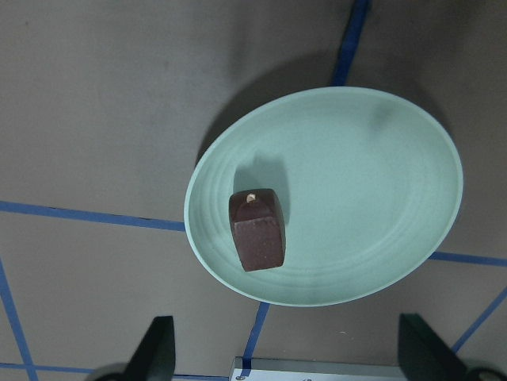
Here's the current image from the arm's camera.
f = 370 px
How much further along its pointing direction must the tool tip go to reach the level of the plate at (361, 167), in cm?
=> approximately 11.2 cm
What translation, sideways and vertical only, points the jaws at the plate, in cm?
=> 6.4 cm to the right, 6.4 cm up
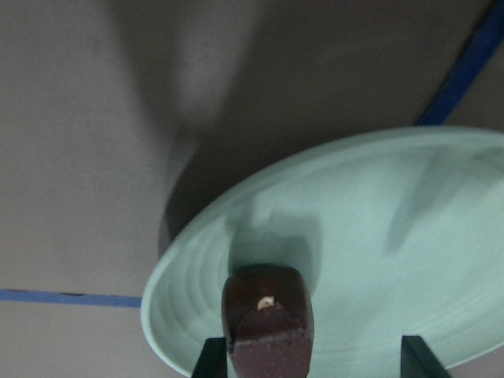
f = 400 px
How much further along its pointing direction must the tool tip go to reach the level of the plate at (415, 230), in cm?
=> approximately 1.9 cm
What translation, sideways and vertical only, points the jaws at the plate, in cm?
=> 4.6 cm to the right, 4.7 cm up
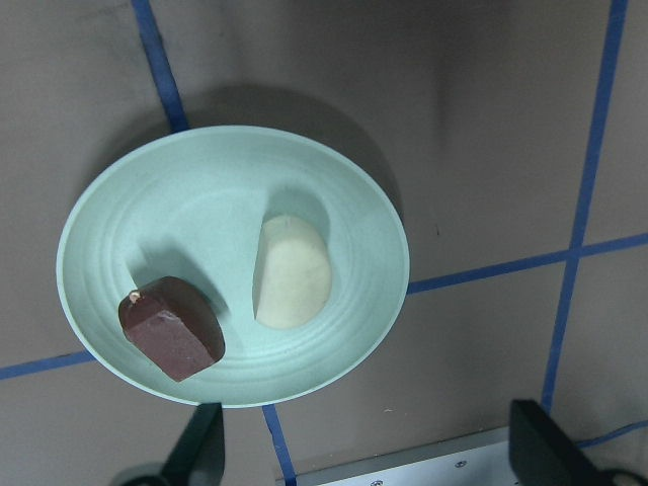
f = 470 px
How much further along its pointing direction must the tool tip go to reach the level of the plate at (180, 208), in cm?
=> approximately 11.0 cm
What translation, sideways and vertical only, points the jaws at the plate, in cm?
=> 9.4 cm to the left, 6.7 cm up
